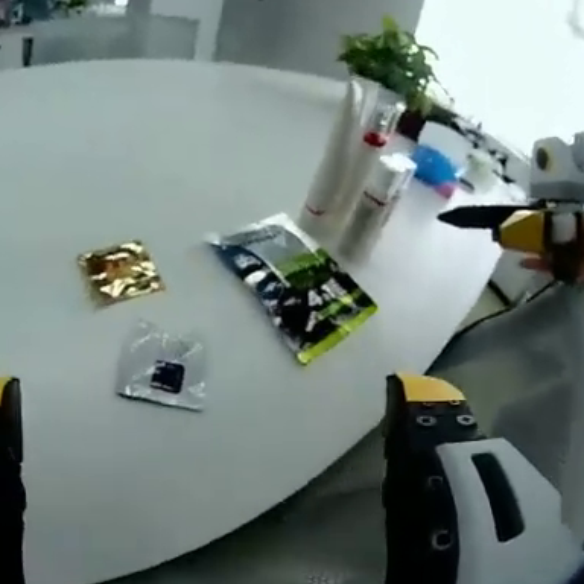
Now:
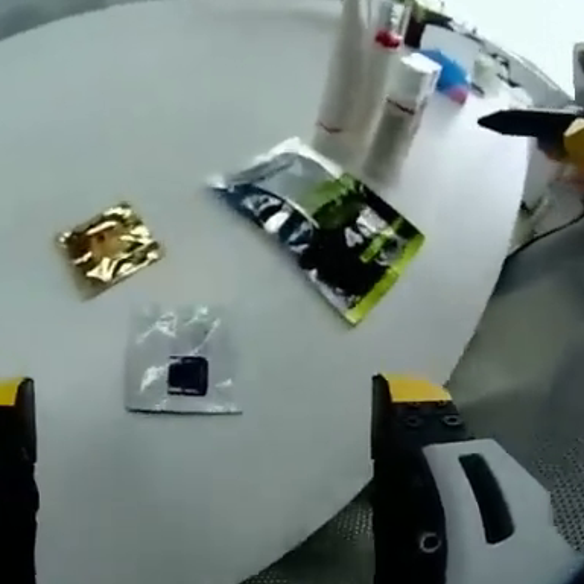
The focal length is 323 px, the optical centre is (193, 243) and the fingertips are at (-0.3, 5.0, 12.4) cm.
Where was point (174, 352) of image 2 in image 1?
[161, 357]
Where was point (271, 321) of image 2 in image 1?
[239, 350]
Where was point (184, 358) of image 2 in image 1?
[167, 363]
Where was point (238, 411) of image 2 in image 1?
[204, 410]
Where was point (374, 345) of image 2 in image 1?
[320, 382]
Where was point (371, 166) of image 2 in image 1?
[346, 245]
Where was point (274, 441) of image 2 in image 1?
[230, 438]
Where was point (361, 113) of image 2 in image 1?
[342, 200]
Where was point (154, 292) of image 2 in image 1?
[151, 313]
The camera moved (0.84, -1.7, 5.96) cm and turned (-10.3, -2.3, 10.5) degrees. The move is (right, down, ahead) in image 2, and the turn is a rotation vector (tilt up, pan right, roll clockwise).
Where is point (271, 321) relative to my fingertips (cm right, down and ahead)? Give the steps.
In image 1: (239, 350)
Lens distortion: small
Without the rotation = (239, 350) rotated by (10.3, 2.3, -10.5) degrees = (263, 279)
Parallax in y = 279 - 321 = -42 px
Pixels from centre = 279 - 243 = 36 px
Depth = (focal length * move down - pixels from centre * move ahead) / parallax = (323 * (-1.7) - 36 * 5.96) / (-42) = (-549.1 - 214.56) / (-42) = -763.66 / (-42) = 18.2 cm
Right of the camera ≈ 4.6 cm
Down from the camera ≈ 4.6 cm
Offset = (right, down, depth) - fingertips = (4.6, 4.6, 18.2) - (-0.3, 5.0, 12.4) = (4.9, -0.4, 5.8) cm
Is that point where the fingertips would close? no
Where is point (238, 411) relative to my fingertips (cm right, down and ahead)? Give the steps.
In image 1: (204, 410)
Lens distortion: large, but it has little effect on this depth
Without the rotation = (204, 410) rotated by (10.3, 2.3, -10.5) degrees = (239, 337)
Parallax in y = 337 - 411 = -74 px
Pixels from centre = 337 - 243 = 94 px
Depth = (focal length * move down - pixels from centre * move ahead) / parallax = (323 * (-1.7) - 94 * 5.96) / (-74) = (-549.1 - 560.24) / (-74) = -1109.34 / (-74) = 15.0 cm
Right of the camera ≈ 2.3 cm
Down from the camera ≈ 8.7 cm
Offset = (right, down, depth) - fingertips = (2.3, 8.7, 15.0) - (-0.3, 5.0, 12.4) = (2.6, 3.7, 2.6) cm
Is that point where the fingertips would close? no
